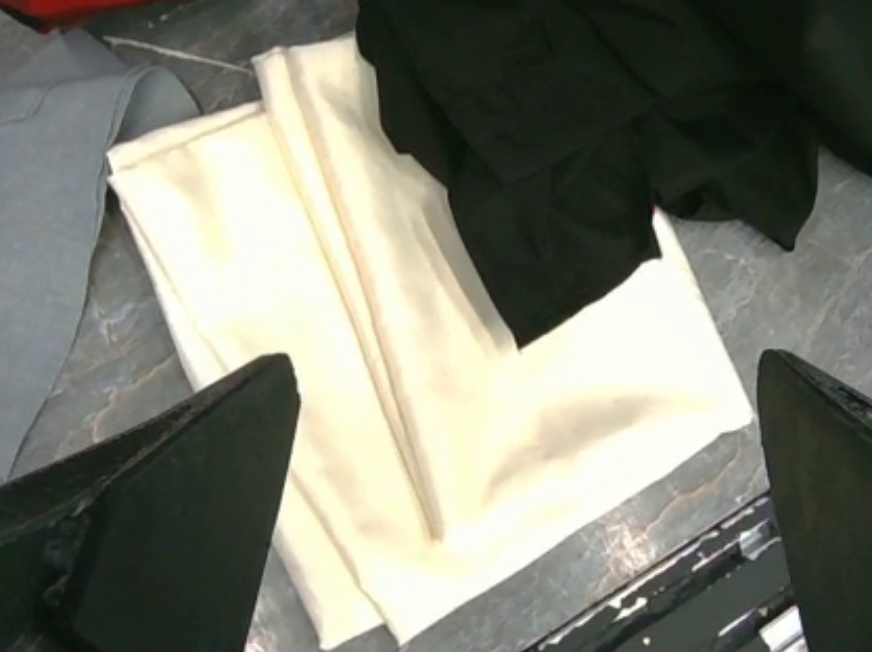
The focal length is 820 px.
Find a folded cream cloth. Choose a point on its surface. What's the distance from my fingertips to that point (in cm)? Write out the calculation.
Where the fingertips would meet: at (522, 371), depth ≈ 14.9 cm
Folded cream cloth: at (419, 373), depth ≈ 34.7 cm
Forward = object depth − fingertip depth = 34.7 − 14.9 = 19.8 cm
Right of the fingertips ≈ -4.7 cm
Down from the fingertips ≈ 2.6 cm
Straight-line distance = √(forward² + right² + down²) = √(19.8² + (-4.7)² + 2.6²) = 20.5 cm
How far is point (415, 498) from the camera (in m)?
0.338
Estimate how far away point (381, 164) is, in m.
0.367
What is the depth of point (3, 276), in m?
0.333
